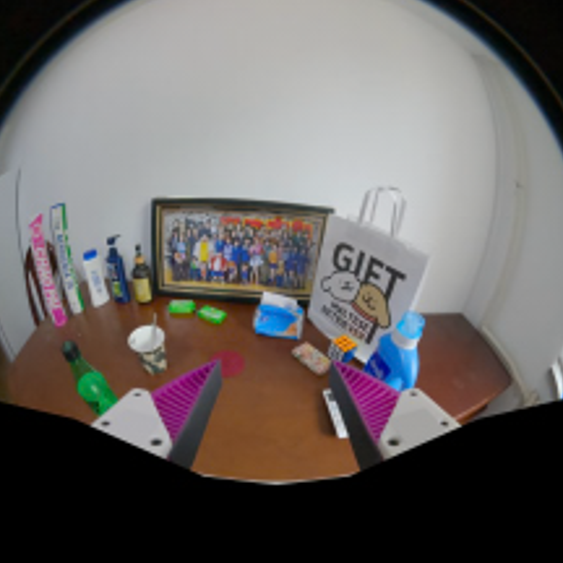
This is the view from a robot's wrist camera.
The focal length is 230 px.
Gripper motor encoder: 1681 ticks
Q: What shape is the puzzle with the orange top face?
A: A cube
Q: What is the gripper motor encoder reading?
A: The gripper motor encoder reads 1681 ticks.
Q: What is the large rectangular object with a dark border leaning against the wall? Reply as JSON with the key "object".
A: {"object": "framed group photo"}
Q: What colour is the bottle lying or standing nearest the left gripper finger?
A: Green
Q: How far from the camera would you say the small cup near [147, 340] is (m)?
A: 0.489 metres or so.
